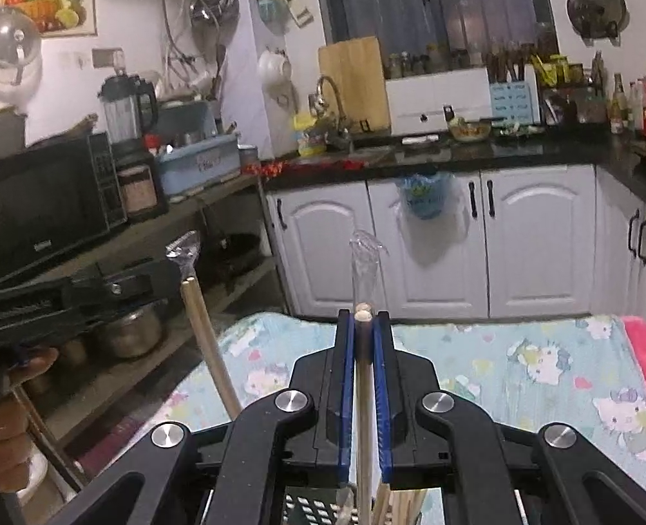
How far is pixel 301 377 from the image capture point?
0.308ft

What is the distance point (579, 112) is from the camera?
1309mm

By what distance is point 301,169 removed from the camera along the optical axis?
1483 mm

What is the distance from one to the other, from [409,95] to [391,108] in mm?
109

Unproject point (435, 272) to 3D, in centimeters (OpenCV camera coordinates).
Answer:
(41.7, 4.2, 144.0)

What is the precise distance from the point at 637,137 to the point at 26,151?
189.8 cm

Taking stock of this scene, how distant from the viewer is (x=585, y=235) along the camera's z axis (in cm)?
113.9

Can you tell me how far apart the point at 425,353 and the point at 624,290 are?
0.705 metres

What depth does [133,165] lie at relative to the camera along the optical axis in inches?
40.26

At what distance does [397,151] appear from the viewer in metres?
1.546

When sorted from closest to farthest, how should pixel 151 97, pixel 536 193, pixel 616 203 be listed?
1. pixel 616 203
2. pixel 151 97
3. pixel 536 193

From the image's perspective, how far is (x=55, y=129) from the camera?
3.497 feet

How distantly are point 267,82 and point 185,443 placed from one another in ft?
6.072

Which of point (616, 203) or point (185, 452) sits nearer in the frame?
point (185, 452)

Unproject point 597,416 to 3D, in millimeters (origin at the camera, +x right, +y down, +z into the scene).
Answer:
(335, 205, 381)

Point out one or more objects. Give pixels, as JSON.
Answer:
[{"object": "chopstick", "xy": [363, 409]}]

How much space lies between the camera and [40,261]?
0.751 meters

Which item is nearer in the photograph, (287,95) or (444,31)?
(444,31)
